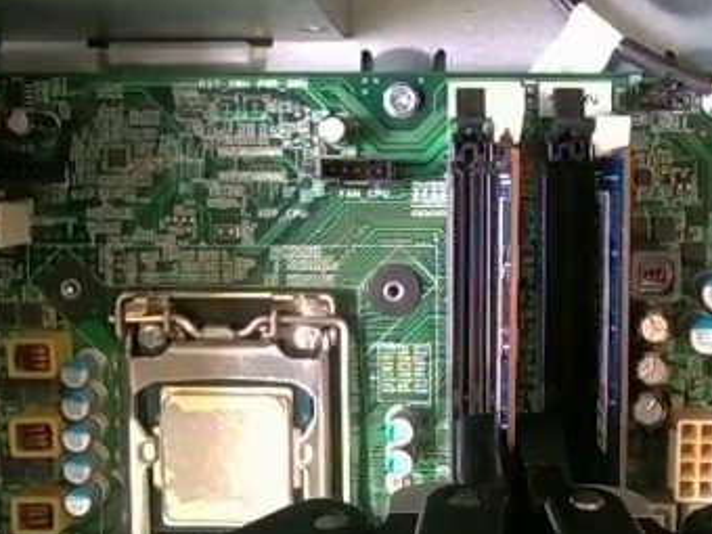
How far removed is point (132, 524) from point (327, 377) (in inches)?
2.22

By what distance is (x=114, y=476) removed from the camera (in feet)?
0.654

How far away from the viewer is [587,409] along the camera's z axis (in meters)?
0.165

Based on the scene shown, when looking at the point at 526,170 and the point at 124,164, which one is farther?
the point at 124,164

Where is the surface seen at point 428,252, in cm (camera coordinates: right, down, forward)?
(1.7, -0.3, 18.8)

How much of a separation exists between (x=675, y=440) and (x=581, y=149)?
2.62 inches

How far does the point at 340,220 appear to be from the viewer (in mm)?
190

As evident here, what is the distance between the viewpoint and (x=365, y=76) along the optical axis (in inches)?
7.34

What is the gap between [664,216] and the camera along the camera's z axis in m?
0.182

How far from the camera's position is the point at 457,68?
0.632 ft

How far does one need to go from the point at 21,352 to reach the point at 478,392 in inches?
4.07

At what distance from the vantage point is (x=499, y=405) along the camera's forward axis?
16.0 cm

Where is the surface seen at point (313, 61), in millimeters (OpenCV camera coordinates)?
(-10, -48, 194)

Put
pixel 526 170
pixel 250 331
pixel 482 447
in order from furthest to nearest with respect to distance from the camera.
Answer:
pixel 250 331
pixel 526 170
pixel 482 447

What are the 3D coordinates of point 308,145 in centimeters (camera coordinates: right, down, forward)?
(-1.0, -2.8, 18.9)

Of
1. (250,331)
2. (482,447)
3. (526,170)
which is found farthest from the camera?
(250,331)

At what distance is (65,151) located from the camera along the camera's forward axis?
196 millimetres

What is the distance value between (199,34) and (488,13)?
2.62 inches

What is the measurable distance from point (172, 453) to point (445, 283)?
73 mm

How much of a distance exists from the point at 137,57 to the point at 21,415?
3.37 inches

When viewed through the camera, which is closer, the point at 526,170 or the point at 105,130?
the point at 526,170

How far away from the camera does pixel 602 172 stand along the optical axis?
0.540 ft

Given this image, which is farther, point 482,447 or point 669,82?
point 669,82
